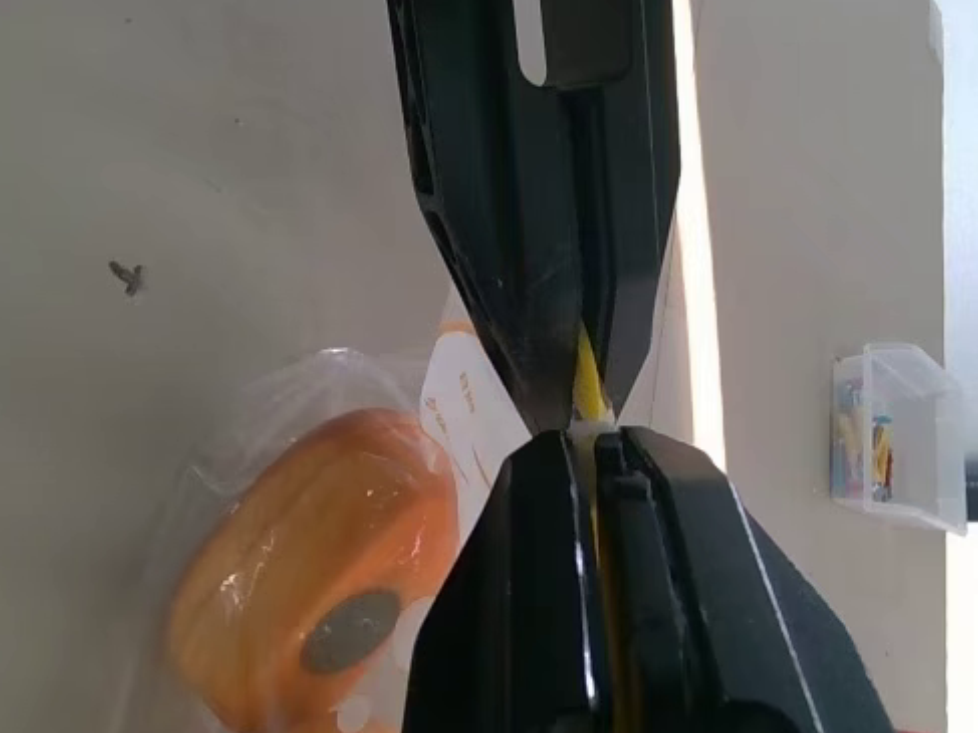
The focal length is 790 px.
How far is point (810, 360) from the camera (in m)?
0.475
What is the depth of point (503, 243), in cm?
10.4
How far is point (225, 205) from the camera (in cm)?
19.9
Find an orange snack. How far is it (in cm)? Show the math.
Pixel: (298, 589)
Opposite edges: (204, 698), (428, 440)
Span in pixels = √((428 - 204)² + (698 - 440)²) = 342 px
Physical span ≈ 7.0 cm
Distance from the camera = focal length · physical span / span in pixels = 790 · 7.0 / 342 = 16.2 cm
